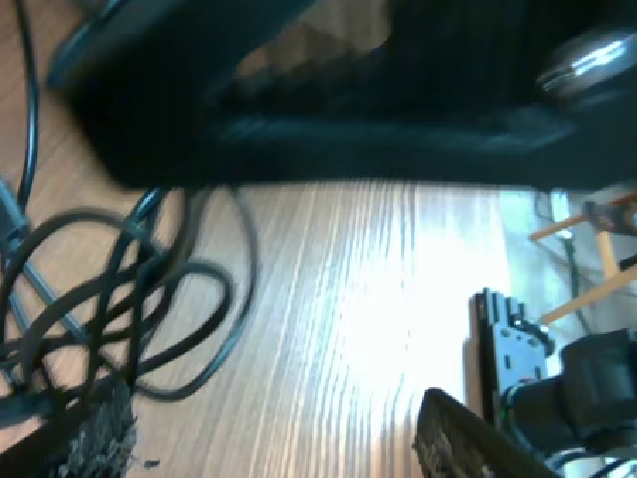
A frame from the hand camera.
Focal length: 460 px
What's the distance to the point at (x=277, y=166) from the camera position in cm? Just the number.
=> 6.2
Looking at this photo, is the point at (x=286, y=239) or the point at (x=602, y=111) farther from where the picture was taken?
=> point at (x=286, y=239)
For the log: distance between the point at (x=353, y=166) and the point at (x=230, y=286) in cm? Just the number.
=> 37.0
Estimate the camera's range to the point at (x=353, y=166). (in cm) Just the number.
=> 6.6
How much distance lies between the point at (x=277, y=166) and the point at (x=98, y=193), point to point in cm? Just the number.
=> 41.5
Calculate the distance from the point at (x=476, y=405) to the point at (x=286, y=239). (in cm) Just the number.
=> 26.0
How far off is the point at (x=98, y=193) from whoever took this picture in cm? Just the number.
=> 42.1
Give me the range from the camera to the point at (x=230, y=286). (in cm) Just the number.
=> 42.2
